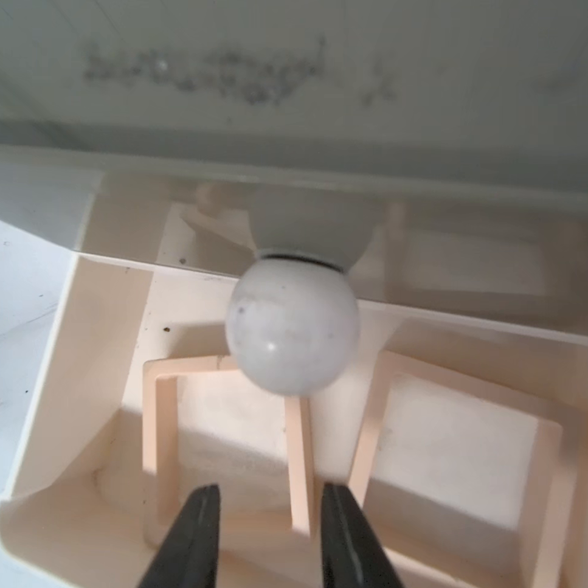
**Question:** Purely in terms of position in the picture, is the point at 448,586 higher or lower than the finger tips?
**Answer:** Lower.

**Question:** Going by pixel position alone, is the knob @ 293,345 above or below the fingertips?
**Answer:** Above.

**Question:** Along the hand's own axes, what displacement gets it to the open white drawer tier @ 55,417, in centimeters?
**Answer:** 9 left, 3 down and 6 forward

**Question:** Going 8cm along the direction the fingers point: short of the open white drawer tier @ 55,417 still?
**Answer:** No.

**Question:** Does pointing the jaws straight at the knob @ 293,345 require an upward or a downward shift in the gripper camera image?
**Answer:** up

